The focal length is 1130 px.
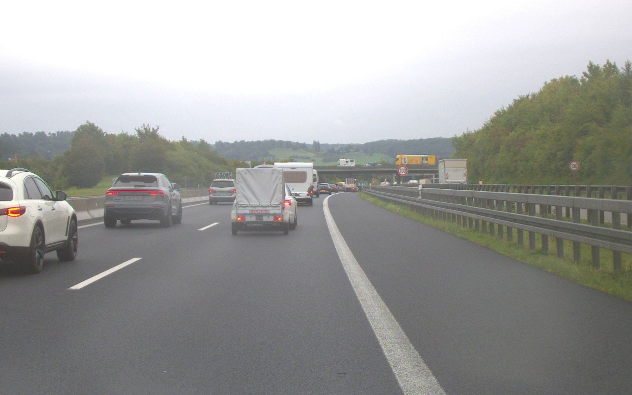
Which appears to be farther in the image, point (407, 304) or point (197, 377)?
point (407, 304)

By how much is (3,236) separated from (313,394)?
951cm

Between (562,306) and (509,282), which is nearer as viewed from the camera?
(562,306)

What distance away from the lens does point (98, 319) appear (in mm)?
12161

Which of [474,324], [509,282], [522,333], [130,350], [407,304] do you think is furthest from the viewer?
[509,282]

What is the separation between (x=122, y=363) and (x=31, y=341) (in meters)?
1.64

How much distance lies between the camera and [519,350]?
32.9 feet

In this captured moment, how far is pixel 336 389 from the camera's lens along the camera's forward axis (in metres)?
8.15

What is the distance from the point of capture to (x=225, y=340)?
10.5 meters

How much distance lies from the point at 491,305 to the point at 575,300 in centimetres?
131

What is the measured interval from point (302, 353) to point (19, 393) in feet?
8.81

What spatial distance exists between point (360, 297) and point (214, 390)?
6437 millimetres

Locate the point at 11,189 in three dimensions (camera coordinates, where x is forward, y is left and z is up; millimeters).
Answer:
(16730, 4493, 59)

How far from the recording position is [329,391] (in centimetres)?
810

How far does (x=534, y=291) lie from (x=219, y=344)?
644 cm

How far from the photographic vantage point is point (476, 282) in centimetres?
1656

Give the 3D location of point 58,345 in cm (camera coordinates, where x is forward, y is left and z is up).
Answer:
(1035, 235, -138)

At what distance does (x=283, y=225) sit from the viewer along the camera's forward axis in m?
30.2

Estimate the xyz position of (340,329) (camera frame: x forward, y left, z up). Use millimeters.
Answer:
(11367, -269, -1362)

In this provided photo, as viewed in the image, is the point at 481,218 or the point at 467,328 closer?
the point at 467,328

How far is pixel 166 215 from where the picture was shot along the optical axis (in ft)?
112

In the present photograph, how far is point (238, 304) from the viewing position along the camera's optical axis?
44.1 feet

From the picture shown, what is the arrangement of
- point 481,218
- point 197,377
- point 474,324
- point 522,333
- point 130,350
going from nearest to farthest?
point 197,377 → point 130,350 → point 522,333 → point 474,324 → point 481,218
